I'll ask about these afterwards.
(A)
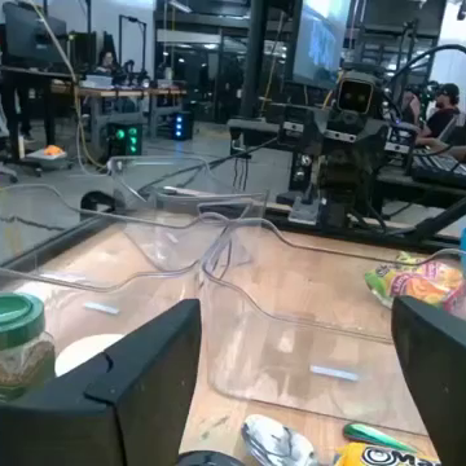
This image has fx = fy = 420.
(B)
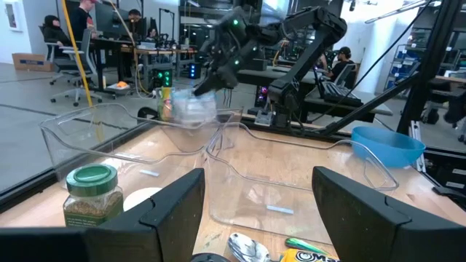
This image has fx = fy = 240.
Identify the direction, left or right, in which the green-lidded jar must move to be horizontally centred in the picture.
Right.
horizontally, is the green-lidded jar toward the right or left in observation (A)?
Left.
